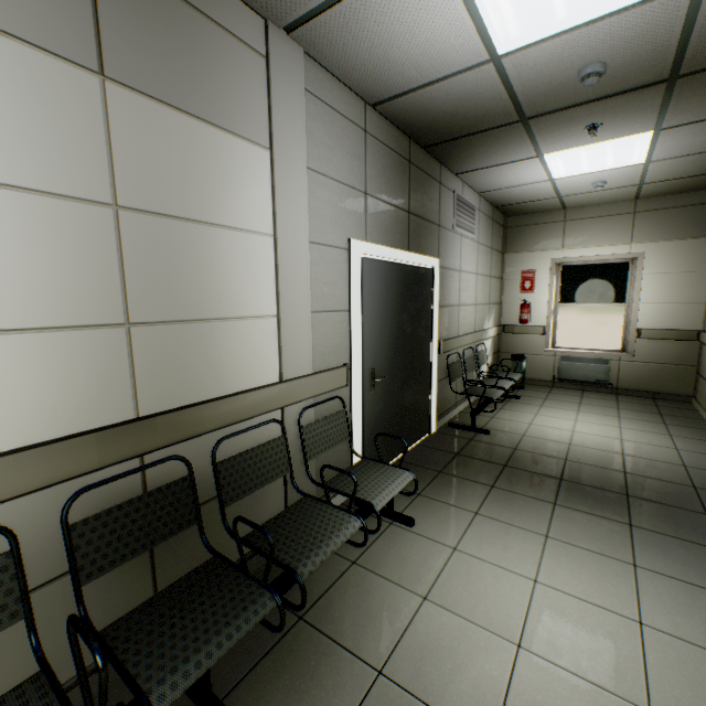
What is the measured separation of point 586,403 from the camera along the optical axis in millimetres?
5785

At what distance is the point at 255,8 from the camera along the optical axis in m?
1.93

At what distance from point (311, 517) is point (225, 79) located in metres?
2.44

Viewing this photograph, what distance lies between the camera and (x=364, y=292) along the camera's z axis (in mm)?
3057

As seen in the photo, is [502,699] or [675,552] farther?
[675,552]

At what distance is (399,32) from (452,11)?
31cm

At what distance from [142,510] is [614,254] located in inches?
292

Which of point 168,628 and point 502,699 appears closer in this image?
point 168,628

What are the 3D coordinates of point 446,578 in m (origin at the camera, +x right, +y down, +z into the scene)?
(0.58, 1.39, 2.18)

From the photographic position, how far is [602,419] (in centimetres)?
499

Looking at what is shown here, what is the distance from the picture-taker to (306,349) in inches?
97.6

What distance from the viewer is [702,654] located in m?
1.70

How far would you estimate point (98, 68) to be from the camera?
141 centimetres

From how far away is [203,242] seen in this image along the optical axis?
183cm

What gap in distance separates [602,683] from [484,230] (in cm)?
564

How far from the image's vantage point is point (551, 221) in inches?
258

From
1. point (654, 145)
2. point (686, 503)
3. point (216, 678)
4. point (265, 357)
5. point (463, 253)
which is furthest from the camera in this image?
point (463, 253)

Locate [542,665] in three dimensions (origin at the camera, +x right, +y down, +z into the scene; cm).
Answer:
(89, 147, 165)

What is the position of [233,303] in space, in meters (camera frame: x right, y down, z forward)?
(-0.68, -0.28, 2.01)

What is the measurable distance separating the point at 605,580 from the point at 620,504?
1.06 metres

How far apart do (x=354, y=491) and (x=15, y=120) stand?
86.9 inches

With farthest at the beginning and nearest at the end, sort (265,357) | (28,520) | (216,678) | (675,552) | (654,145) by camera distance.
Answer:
(654,145)
(675,552)
(265,357)
(216,678)
(28,520)

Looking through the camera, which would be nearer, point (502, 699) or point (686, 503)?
point (502, 699)
